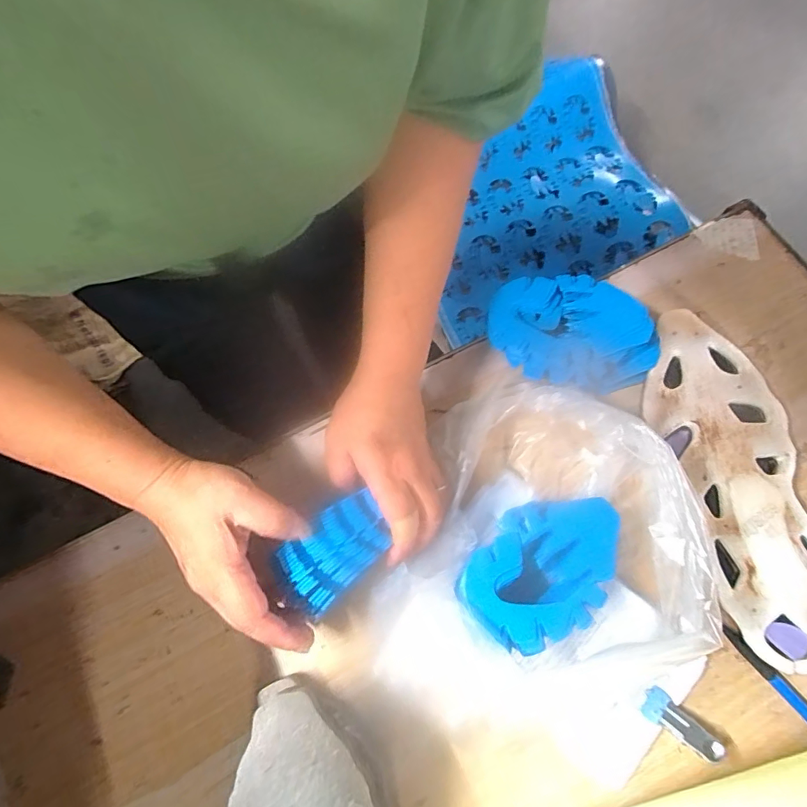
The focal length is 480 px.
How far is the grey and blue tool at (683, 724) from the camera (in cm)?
34.1
